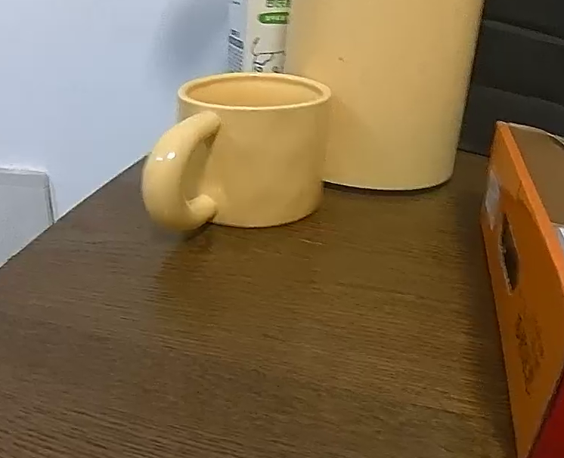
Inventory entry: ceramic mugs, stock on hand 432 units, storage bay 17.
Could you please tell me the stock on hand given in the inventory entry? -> 432 units
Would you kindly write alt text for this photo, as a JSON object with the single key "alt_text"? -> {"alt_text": "A yellow mug on a dark wooden table, with a large yellow cylindrical object behind it and an orange box to the right."}
Farther one, the surface at (388, 311) or the surface at (20, 55)? -> surface at (20, 55)
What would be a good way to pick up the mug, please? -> Grip it gently by its handle.
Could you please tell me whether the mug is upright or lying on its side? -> It is upright.
Which one's nearer, the surface at (177, 278) or the surface at (433, 226)? -> surface at (177, 278)
What's the range from the camera to the surface at (519, 75) (m)? Leave out the unit. -> 0.457
For the point near (392, 12) and the brown table near (248, 352), which is farther from the camera? -> point near (392, 12)
